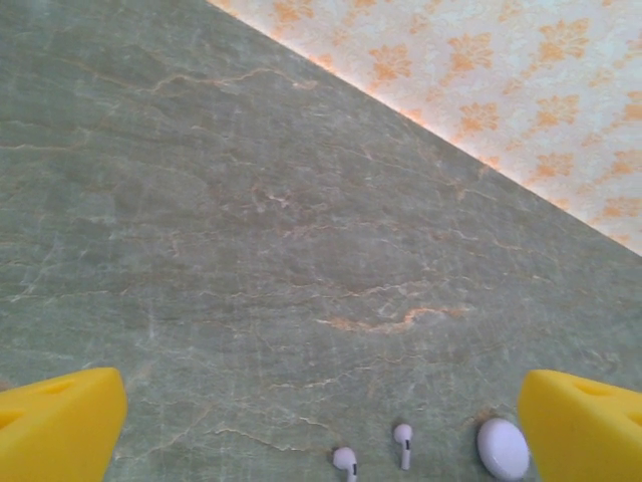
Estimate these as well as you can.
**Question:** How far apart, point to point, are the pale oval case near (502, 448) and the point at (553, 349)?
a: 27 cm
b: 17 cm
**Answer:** b

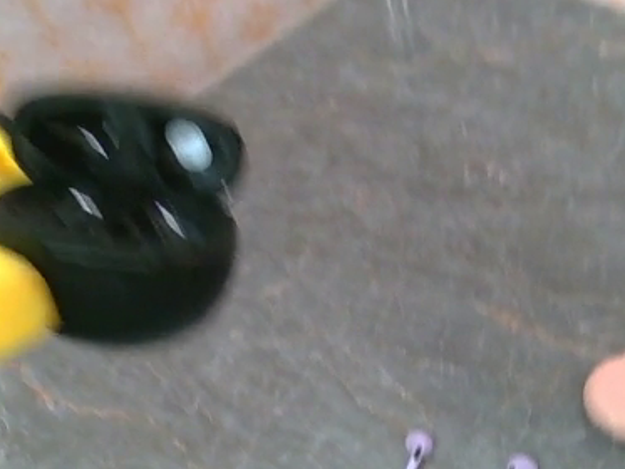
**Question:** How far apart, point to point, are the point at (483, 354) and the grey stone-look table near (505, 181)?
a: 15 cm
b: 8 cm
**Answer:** a

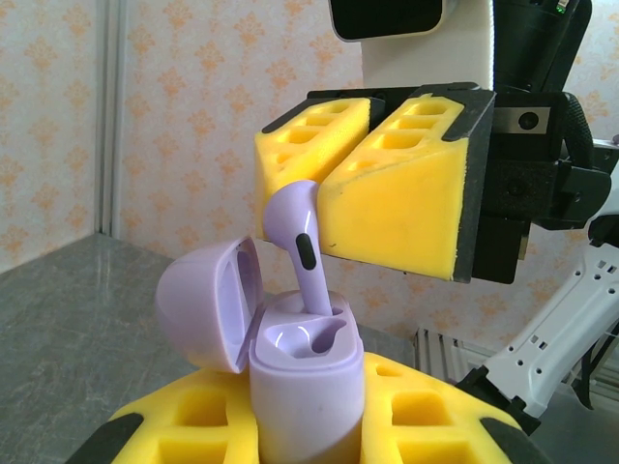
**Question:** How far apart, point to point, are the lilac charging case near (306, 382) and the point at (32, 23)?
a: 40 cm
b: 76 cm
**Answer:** b

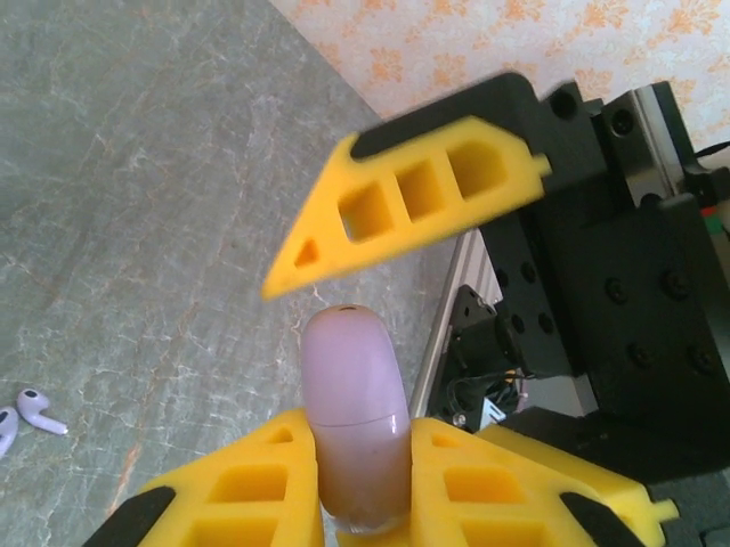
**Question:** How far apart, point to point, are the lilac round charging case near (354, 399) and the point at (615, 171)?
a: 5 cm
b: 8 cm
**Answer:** b

